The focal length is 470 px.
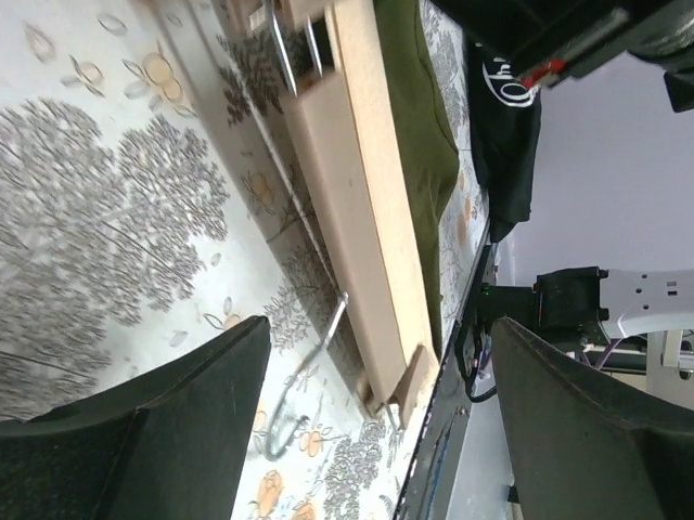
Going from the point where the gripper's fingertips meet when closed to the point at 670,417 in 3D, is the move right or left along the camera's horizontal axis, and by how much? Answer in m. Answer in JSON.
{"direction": "right", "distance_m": 0.039}

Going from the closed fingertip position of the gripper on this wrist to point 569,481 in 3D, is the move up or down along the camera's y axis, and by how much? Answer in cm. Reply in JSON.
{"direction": "down", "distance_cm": 2.0}

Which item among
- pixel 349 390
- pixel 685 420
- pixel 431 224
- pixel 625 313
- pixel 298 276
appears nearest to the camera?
pixel 685 420

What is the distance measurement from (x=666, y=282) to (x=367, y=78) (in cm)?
40.7

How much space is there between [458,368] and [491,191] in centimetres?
26.1

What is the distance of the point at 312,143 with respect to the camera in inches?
6.73

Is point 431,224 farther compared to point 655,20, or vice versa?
point 431,224

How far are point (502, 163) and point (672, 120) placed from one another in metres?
0.294

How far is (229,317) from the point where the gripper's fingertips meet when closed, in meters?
0.069

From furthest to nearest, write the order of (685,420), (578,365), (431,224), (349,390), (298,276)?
(431,224), (349,390), (298,276), (578,365), (685,420)

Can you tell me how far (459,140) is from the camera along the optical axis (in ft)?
1.670

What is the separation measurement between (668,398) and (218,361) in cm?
122.5

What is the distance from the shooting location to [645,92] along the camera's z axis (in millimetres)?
631

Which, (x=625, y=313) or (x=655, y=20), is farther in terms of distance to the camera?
(x=625, y=313)

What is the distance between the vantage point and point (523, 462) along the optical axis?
11.1 cm

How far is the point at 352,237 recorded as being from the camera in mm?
204

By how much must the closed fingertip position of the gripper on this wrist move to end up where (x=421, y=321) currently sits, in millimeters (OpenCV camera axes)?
(37, 17, 141)

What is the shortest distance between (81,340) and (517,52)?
193 millimetres

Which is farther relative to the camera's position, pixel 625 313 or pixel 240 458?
pixel 625 313

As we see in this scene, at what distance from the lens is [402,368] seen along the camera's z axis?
281 millimetres

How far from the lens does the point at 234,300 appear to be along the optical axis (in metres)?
0.191

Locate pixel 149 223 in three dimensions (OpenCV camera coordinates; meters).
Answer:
(-0.063, -0.012, 0.156)

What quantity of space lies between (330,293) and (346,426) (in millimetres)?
82

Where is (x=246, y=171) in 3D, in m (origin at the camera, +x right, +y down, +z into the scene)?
(-0.041, -0.037, 0.198)

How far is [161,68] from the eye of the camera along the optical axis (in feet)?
0.525

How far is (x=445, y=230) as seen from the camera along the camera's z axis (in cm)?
46.1

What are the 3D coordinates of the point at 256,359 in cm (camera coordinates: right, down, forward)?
(-2.6, 2.9, 13.8)
